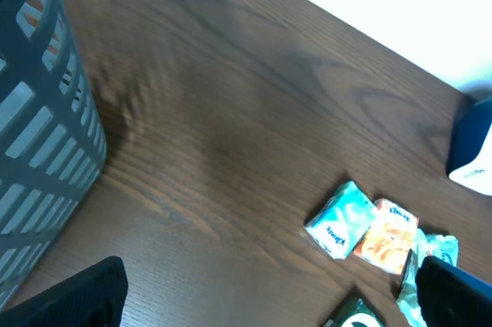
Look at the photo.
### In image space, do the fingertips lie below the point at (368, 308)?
no

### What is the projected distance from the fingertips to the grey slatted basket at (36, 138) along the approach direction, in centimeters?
7.8

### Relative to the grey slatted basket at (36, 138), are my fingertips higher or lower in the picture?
lower

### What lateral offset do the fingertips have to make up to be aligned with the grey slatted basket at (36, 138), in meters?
left by 0.123

